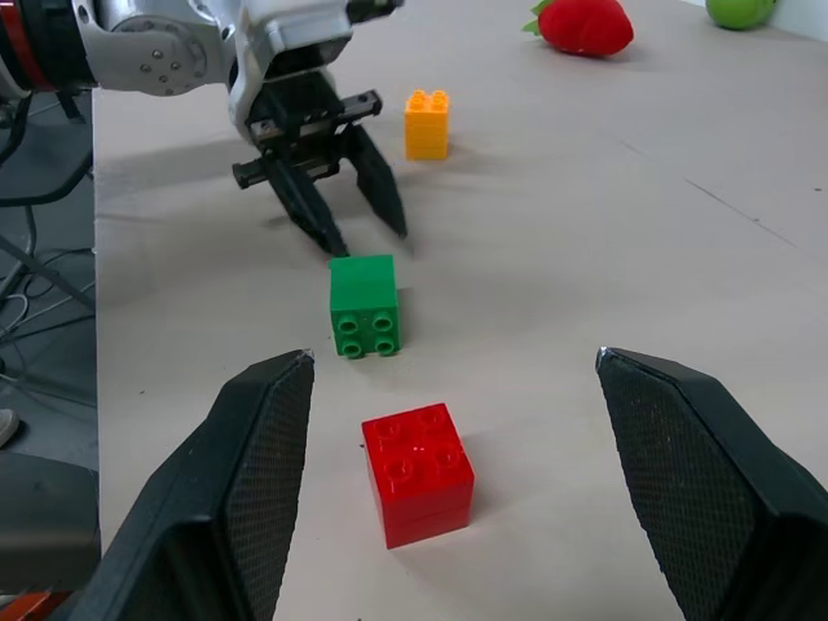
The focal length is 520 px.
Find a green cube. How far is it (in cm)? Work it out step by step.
Location: (364, 283)
Endpoints: (360, 257), (367, 352)
Size in pixels = sqrt((367 - 360)^2 + (352 - 257)^2) = 95 px
True size: about 4.6 cm
Depth = focal length * true size / size in pixels = 520 * 4.6 / 95 = 25.2 cm
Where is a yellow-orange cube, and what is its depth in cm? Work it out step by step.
Location: (427, 110)
Endpoints: (427, 95), (427, 158)
Size in pixels = 158 - 95 = 63 px
True size: about 4.5 cm
Depth = focal length * true size / size in pixels = 520 * 4.5 / 63 = 37.1 cm
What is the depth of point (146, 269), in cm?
30.3
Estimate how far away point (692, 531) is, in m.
0.070
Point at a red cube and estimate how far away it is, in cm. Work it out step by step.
Location: (421, 472)
Endpoints: (373, 486), (468, 462)
Size in pixels = sqrt((468 - 373)^2 + (486 - 462)^2) = 98 px
True size: about 3.2 cm
Depth = focal length * true size / size in pixels = 520 * 3.2 / 98 = 17.0 cm
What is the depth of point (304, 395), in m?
0.096
